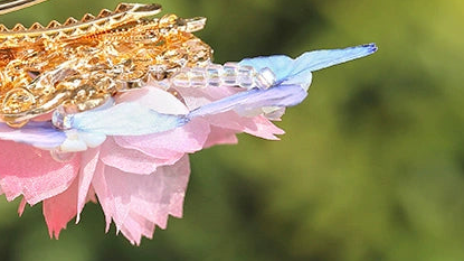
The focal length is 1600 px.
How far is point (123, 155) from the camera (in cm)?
21.5
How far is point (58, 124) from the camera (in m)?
0.207
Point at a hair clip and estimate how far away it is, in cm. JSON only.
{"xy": [49, 118], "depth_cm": 20.9}
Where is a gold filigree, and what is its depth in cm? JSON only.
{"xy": [36, 56], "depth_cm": 21.8}
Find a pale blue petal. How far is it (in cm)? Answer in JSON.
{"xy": [308, 62], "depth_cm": 22.0}
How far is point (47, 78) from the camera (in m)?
0.212
